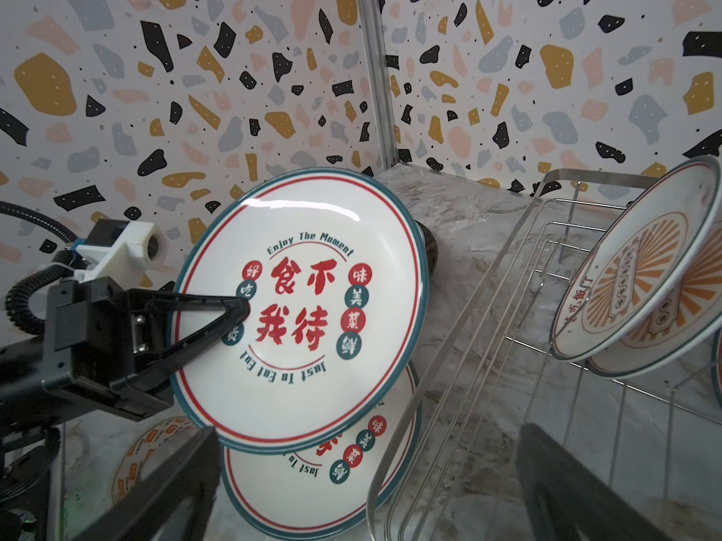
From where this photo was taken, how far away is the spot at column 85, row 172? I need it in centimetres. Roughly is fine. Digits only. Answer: 46
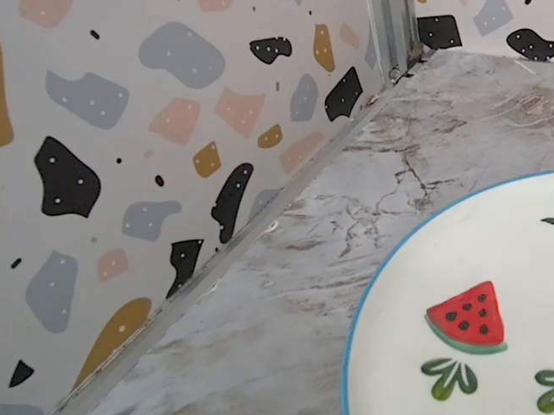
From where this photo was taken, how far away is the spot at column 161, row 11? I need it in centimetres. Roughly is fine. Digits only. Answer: 38
